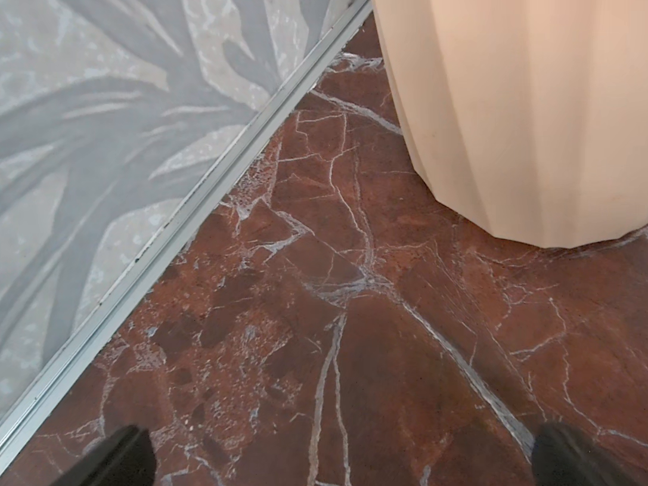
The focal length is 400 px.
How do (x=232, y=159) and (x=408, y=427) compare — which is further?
(x=232, y=159)

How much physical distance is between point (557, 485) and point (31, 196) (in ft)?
0.891

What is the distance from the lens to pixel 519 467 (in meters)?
0.168

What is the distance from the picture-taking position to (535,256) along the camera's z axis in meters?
0.205

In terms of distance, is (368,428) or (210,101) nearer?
(368,428)

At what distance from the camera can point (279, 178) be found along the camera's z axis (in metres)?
0.257

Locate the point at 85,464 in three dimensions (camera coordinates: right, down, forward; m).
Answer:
(-0.047, 0.041, 0.084)

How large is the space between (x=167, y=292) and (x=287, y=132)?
0.403 feet

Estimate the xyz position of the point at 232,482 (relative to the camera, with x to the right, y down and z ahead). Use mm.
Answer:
(-40, 99, 187)

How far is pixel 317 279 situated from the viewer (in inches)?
8.72

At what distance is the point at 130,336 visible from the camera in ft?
0.748

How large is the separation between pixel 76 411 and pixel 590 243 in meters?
0.272

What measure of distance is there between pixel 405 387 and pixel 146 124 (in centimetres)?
22.6

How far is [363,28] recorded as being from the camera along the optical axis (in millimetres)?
308

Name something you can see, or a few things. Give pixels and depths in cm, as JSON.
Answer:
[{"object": "peach flower pot", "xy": [575, 48], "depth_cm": 9.3}]

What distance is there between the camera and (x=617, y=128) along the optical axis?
4.33 inches

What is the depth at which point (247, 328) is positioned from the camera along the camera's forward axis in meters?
0.217

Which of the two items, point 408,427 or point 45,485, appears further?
point 45,485
